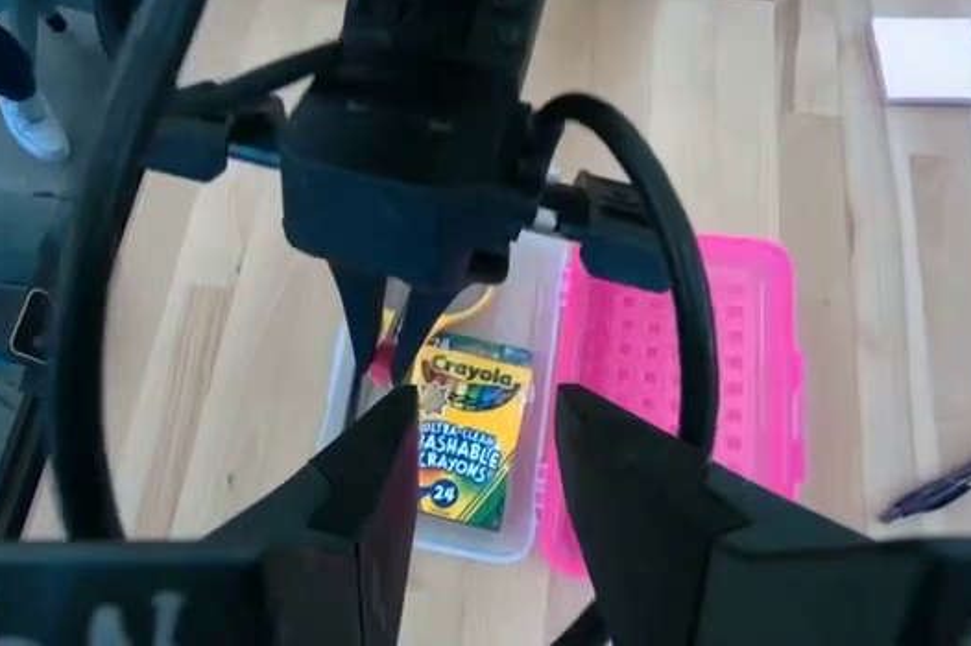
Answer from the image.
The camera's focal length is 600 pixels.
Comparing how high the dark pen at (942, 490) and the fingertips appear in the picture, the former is lower.
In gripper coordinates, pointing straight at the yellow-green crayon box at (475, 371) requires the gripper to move down.
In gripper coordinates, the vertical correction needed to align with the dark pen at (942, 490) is 6.9 inches down.
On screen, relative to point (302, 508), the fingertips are higher.
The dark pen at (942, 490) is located 16.2 inches from the end effector's fingertips.
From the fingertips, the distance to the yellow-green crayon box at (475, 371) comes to 10.2 inches.
